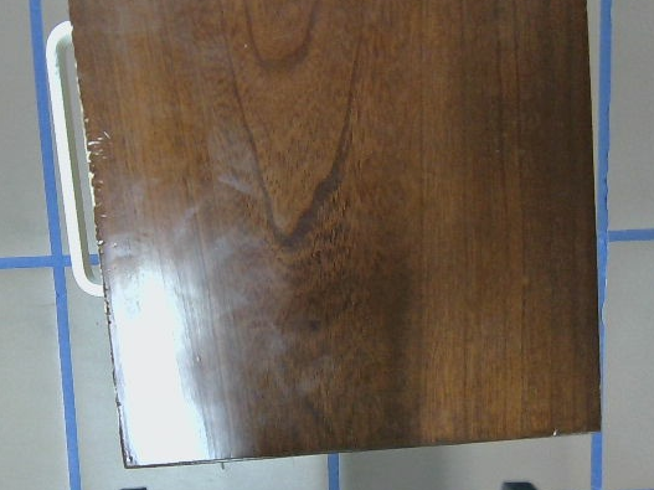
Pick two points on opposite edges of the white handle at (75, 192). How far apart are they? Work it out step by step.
Real size ≈ 16.1 cm
Edge pixels: (56, 26), (88, 293)
Size in pixels = √((88 − 56)² + (293 − 26)²) = 269 px
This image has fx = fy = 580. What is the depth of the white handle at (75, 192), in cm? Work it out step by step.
Depth = focal length × real size ÷ size in pixels = 580 × 16.1 ÷ 269 = 34.7 cm
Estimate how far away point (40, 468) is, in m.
0.537
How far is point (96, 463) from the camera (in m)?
0.535
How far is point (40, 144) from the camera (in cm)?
50.8
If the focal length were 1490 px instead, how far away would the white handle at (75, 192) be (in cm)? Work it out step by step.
Depth = focal length × real size ÷ size in pixels = 1490 × 16.1 ÷ 269 = 89.2 cm
